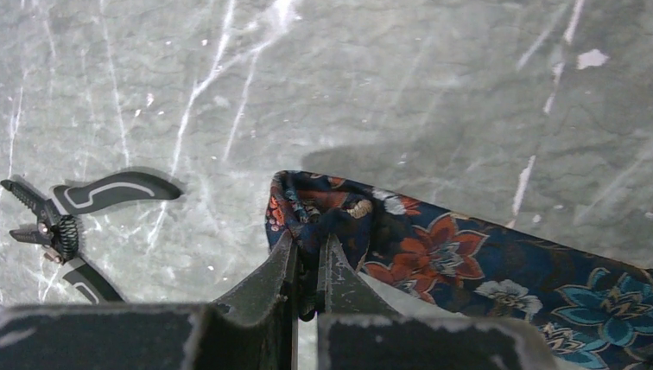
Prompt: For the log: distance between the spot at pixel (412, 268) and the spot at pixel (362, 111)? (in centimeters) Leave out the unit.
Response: 7.3

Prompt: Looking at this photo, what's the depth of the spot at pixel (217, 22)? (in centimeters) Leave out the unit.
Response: 18.0

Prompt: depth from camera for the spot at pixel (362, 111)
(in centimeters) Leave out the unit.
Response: 16.4

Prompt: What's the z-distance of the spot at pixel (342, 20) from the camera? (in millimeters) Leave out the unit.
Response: 158

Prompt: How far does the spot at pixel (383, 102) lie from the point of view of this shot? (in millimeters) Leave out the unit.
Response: 160

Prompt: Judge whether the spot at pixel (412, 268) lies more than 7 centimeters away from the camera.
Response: yes

